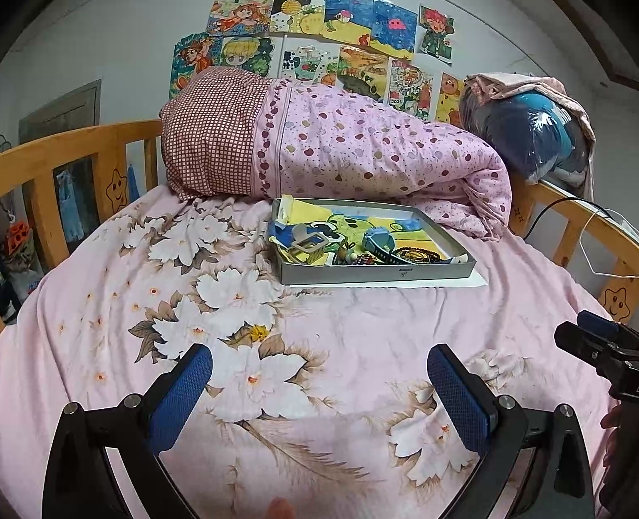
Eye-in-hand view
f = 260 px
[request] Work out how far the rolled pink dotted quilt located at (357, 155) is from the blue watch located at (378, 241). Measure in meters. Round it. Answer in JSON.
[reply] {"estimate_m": 0.21}
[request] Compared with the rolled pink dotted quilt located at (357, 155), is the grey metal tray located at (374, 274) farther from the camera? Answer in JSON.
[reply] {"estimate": false}
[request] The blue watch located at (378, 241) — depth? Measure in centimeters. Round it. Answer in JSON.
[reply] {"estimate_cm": 45}
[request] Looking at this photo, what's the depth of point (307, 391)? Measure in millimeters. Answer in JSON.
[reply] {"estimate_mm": 201}
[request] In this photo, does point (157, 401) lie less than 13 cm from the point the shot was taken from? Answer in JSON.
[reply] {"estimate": true}
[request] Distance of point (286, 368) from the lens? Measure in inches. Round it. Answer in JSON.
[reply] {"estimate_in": 9}
